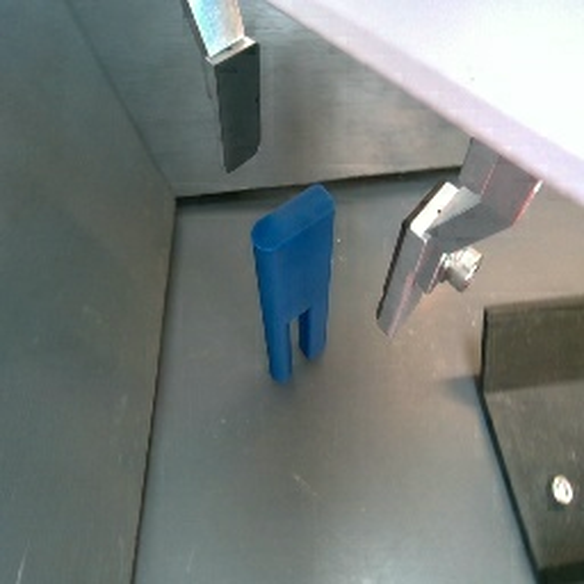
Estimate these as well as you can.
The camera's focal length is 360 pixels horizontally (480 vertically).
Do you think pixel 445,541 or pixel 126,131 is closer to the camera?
Pixel 445,541.
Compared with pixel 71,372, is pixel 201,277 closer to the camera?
No.
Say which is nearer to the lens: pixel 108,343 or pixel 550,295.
Pixel 108,343.
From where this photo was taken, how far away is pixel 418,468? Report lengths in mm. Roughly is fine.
207 mm.
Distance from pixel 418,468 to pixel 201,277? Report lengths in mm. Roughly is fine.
178 mm.
